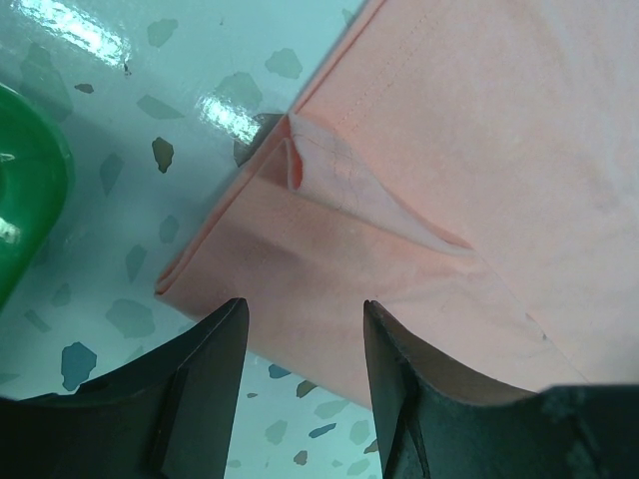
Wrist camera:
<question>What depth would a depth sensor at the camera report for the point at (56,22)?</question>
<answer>12.0 cm</answer>
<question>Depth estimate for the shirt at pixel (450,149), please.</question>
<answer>19.2 cm</answer>
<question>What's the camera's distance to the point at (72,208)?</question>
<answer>13.7 cm</answer>
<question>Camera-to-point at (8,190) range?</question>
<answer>7.7 cm</answer>
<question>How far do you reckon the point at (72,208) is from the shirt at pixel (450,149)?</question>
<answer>16.5 cm</answer>
